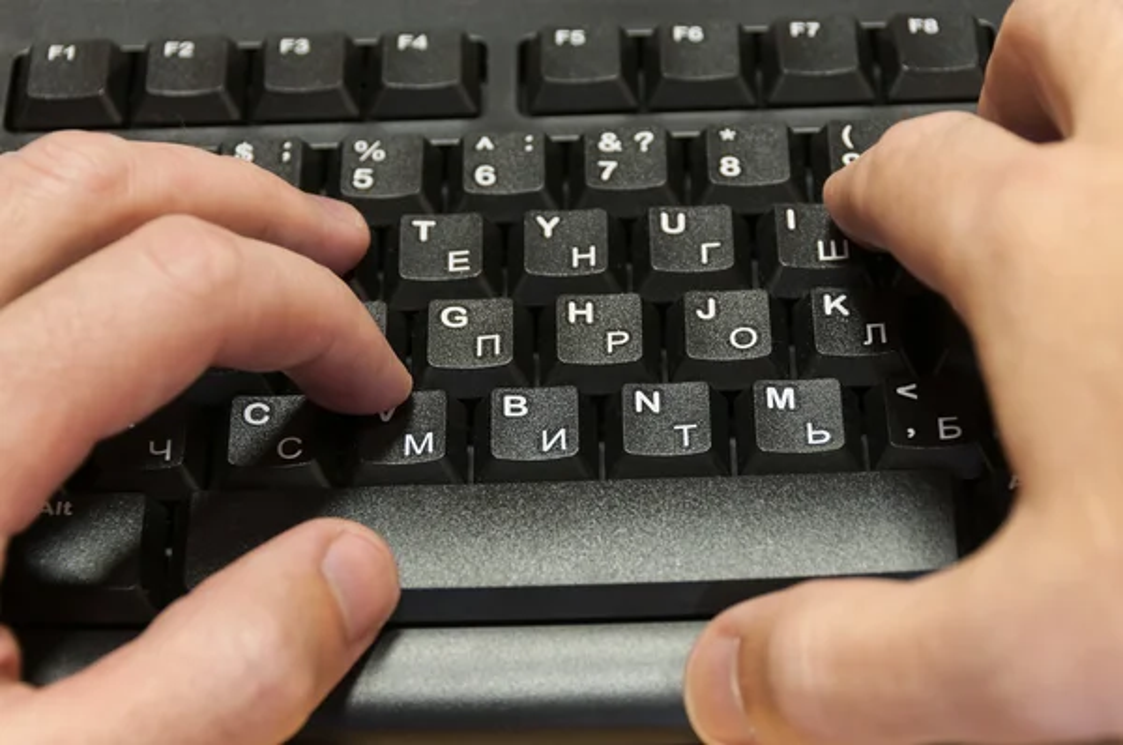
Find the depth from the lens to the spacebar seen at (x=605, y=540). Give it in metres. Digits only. 0.262
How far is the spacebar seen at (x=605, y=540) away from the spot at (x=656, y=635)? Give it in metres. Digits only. 0.015
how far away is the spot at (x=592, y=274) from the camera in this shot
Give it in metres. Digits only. 0.278
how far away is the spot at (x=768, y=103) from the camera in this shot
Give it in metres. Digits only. 0.292
